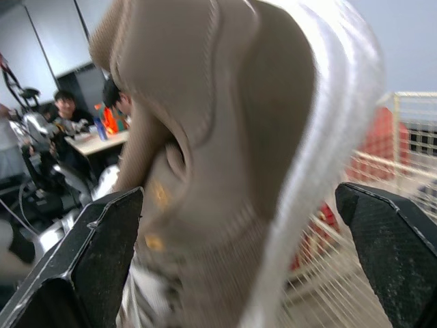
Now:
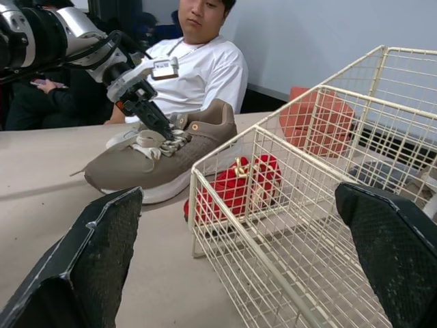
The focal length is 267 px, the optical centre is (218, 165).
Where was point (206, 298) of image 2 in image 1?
out of view
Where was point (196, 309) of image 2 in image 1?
out of view
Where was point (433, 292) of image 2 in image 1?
on the gripper
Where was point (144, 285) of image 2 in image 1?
out of view
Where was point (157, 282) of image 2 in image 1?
out of view
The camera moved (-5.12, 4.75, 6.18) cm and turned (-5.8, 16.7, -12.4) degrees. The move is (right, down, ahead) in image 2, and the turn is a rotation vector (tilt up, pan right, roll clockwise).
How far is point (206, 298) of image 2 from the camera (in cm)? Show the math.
In image 1: out of view, so can't triangulate
Estimated depth ≈ 24.5 cm
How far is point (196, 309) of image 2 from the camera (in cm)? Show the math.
In image 1: out of view, so can't triangulate
Estimated depth ≈ 23.4 cm
